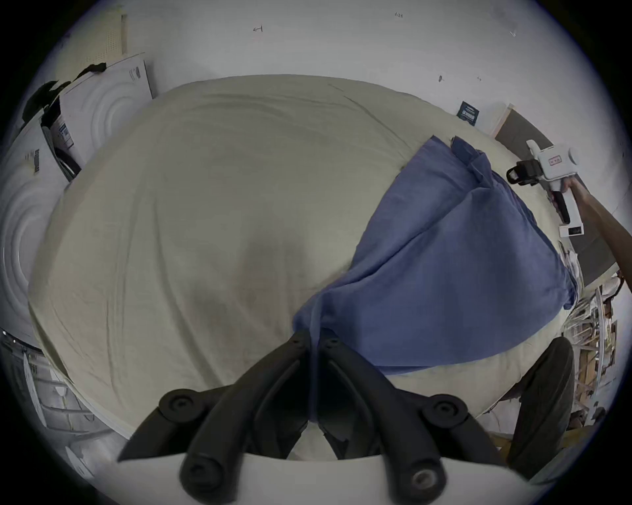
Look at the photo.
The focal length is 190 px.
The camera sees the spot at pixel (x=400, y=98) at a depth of 51.6 cm.
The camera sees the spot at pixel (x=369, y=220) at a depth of 16.9 cm.
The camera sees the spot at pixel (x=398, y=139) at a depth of 26.4 cm.
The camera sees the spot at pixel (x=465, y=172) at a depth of 24.5 cm.
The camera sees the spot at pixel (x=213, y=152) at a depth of 19.9 cm.
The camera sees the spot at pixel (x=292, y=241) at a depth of 15.0 cm.
